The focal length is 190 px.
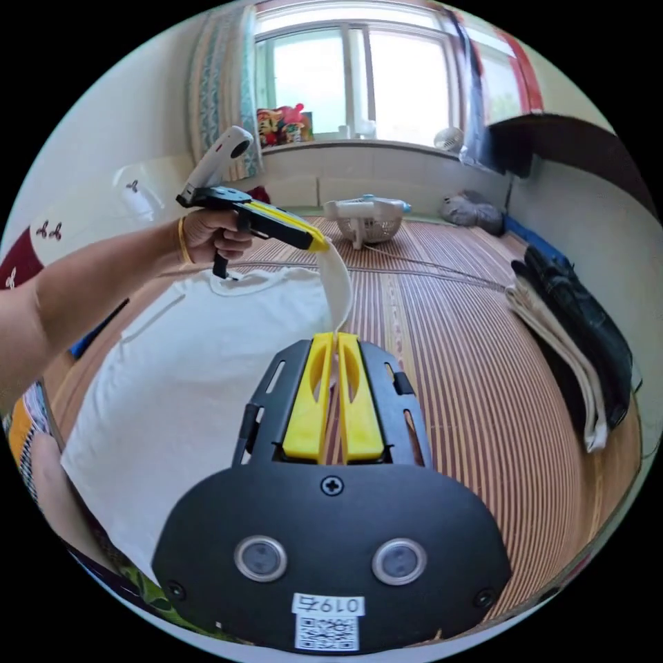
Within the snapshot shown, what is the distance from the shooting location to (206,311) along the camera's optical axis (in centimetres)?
38.3

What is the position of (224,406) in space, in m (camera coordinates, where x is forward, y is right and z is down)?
(0.241, -0.155, 0.100)

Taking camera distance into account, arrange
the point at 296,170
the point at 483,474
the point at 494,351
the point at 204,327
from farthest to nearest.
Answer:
the point at 296,170 → the point at 204,327 → the point at 494,351 → the point at 483,474

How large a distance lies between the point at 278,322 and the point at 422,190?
1.51 meters

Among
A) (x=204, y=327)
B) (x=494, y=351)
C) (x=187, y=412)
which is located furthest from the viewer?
(x=204, y=327)

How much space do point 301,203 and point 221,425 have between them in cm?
162.0

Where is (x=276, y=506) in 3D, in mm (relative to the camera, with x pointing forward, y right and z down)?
(37, -15, 44)

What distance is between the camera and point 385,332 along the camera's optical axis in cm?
33.1

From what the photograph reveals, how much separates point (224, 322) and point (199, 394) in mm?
162

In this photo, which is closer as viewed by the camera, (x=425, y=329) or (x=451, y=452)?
(x=451, y=452)

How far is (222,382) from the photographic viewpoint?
265 mm

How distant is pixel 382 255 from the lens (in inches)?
23.72

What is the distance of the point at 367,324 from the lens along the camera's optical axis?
13.54 inches

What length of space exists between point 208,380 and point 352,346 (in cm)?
27.3

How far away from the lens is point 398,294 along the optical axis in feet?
1.36

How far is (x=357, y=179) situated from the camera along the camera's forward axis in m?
1.15

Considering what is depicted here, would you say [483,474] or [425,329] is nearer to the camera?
[483,474]

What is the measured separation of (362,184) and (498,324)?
4.550ft

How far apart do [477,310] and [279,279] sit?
1.580ft

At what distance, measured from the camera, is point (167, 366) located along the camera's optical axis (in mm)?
280

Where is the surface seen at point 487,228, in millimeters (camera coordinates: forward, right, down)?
(903, 1001, -700)

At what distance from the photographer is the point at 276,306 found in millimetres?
387

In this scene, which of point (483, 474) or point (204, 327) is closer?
point (483, 474)
